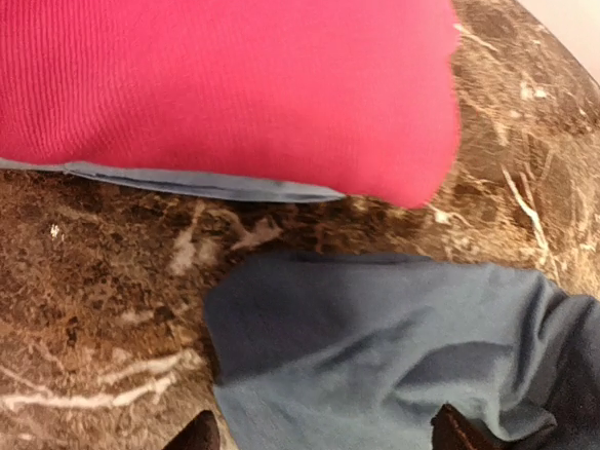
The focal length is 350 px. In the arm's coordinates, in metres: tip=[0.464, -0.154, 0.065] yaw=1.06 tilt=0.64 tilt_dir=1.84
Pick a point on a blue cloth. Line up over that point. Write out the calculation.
Blue cloth: pixel (410, 352)
Where the gripper would land: (279, 384)
Error right in the picture ~ 0.064 m
Error up in the picture ~ 0.003 m
Picture right, in the arm's axes = (cos(yaw), sin(yaw)) = (cos(1.06), sin(1.06)) = (0.489, 0.872)
Picture up, in the arm's axes = (-sin(yaw), cos(yaw)) = (-0.872, 0.489)
Move = error right * picture right + error up * picture up = 0.064 * (0.489, 0.872) + 0.003 * (-0.872, 0.489) = (0.029, 0.057) m
Goal = tip + move = (0.464, -0.154) + (0.029, 0.057) = (0.493, -0.097) m
Length of the move = sqrt(0.029**2 + 0.057**2) = 0.064 m
Lined up before moving (within 0.02 m)? 0.064 >= 0.02, so no
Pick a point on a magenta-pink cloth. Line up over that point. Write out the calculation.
Magenta-pink cloth: pixel (226, 85)
Where the gripper would land: (279, 384)
Error right in the picture ~ -0.030 m
Error up in the picture ~ 0.086 m
Picture right, in the arm's axes = (cos(yaw), sin(yaw)) = (cos(1.06), sin(1.06)) = (0.489, 0.872)
Picture up, in the arm's axes = (-sin(yaw), cos(yaw)) = (-0.872, 0.489)
Move = error right * picture right + error up * picture up = -0.030 * (0.489, 0.872) + 0.086 * (-0.872, 0.489) = (-0.090, 0.016) m
Goal = tip + move = (0.464, -0.154) + (-0.090, 0.016) = (0.374, -0.138) m
Length of the move = sqrt((-0.090)**2 + 0.016**2) = 0.091 m
Lined up before moving (within 0.02 m)? 0.091 >= 0.02, so no
